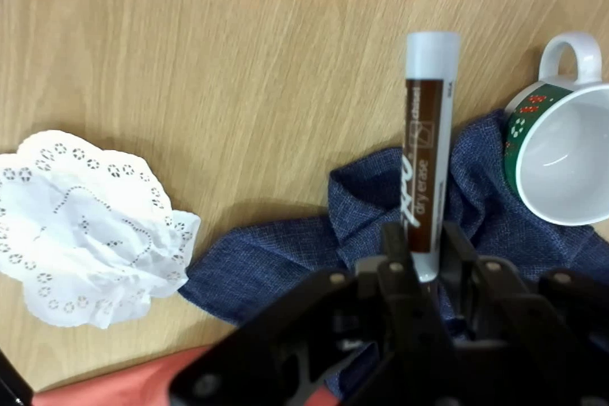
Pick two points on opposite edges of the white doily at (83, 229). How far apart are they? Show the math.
Physical size ≈ 20.5 cm
Opposite edges: (16, 152), (150, 305)
Size in pixels = √((150 − 16)² + (305 − 152)²) = 203 px
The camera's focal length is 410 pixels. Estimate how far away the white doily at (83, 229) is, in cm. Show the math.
Distance = focal length × physical size ÷ size in pixels = 410 × 20.5 ÷ 203 = 41.4 cm
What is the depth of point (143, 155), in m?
0.403
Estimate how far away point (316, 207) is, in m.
0.431
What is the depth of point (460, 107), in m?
0.394
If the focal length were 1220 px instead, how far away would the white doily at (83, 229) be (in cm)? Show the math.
Distance = focal length × physical size ÷ size in pixels = 1220 × 20.5 ÷ 203 = 123.2 cm
